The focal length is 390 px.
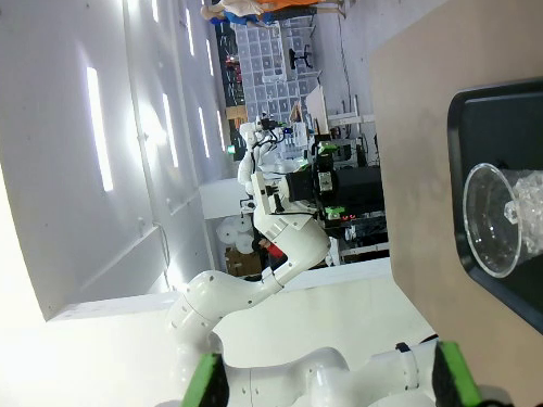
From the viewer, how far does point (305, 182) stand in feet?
2.18

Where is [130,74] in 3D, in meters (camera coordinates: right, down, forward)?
(-1.492, -1.377, 3.786)

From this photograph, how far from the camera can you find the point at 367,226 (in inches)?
125.95

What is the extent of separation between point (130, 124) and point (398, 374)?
3.65 metres

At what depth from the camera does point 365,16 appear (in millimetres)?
3328

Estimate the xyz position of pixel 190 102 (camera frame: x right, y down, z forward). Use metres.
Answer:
(-1.312, -1.635, 6.049)

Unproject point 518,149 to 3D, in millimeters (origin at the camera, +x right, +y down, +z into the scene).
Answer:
(271, -66, 367)

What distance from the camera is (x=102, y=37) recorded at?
3.16m

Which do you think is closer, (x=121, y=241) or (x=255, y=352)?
(x=255, y=352)

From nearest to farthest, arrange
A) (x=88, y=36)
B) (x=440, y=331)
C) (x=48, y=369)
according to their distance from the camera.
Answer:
(x=440, y=331) → (x=48, y=369) → (x=88, y=36)

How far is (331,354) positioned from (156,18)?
516.0 cm

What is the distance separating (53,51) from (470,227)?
291.8 centimetres

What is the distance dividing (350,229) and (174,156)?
9.263 feet

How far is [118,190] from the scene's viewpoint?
129.69 inches

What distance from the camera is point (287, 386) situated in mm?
826

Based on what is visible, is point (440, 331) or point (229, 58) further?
point (229, 58)

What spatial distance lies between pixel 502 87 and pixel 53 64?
9.319 feet

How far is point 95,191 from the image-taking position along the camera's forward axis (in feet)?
9.42

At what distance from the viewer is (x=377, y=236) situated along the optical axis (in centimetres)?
320.8

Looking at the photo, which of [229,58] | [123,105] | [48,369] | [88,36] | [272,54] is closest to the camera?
[48,369]

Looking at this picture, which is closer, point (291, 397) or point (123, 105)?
point (291, 397)

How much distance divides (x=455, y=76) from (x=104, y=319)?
6.222 feet

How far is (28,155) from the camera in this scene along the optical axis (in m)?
2.03
